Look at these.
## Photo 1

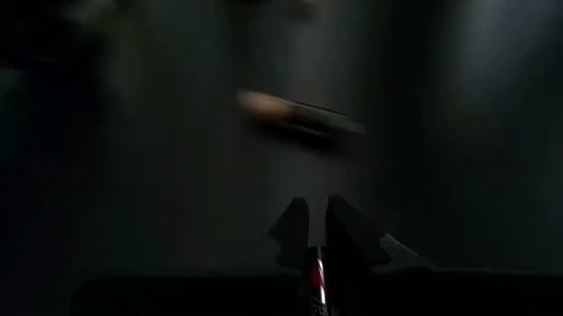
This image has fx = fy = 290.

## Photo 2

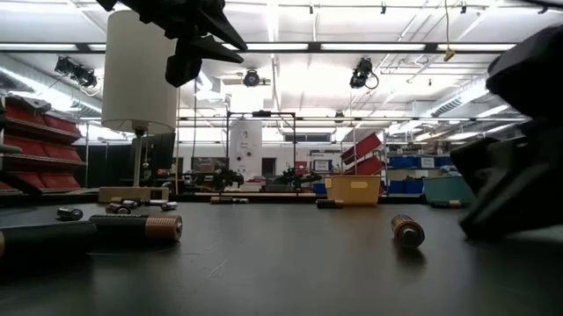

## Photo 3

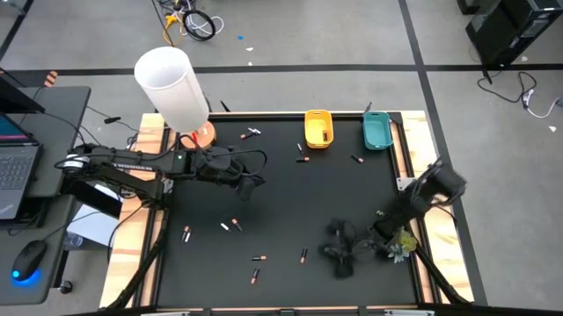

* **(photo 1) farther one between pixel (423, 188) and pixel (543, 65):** Pixel (543, 65).
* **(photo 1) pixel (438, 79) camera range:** 17.2 cm.
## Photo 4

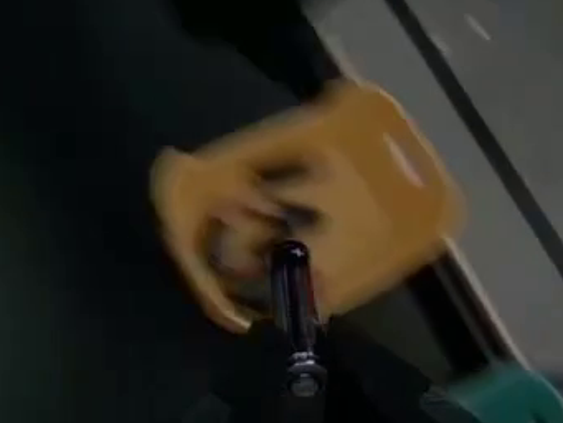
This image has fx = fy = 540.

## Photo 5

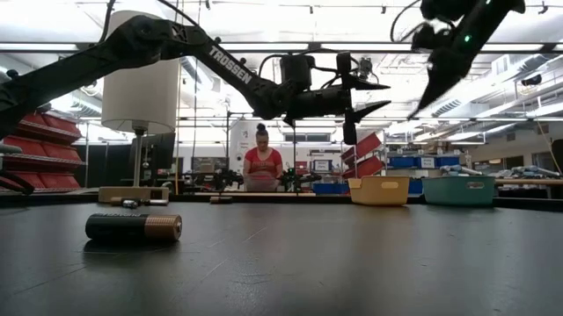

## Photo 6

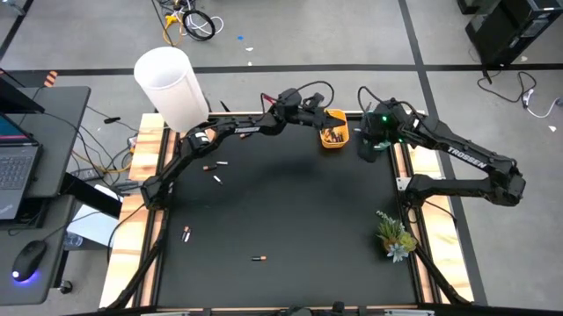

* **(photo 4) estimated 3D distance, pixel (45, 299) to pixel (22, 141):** 9.6 cm.
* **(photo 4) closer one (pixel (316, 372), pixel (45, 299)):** Pixel (316, 372).
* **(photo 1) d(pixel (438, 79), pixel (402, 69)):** 2.2 cm.
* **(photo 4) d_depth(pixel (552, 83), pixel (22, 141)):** 148.6 cm.
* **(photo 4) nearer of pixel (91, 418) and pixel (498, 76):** Pixel (91, 418).
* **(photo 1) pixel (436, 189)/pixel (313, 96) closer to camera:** Pixel (436, 189).
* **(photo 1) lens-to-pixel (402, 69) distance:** 18.0 cm.
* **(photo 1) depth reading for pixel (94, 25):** 23.3 cm.
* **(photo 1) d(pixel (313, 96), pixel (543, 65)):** 14.8 cm.
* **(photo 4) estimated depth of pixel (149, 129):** 33.4 cm.
